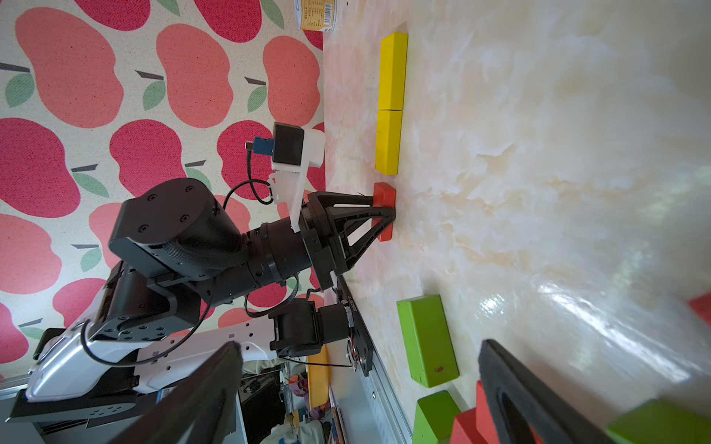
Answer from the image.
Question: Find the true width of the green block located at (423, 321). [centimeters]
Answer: 3.7 centimetres or so.

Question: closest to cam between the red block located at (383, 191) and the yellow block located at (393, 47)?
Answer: I'd say the yellow block.

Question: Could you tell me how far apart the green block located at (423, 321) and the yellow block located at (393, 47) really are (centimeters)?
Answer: ~22.4 centimetres

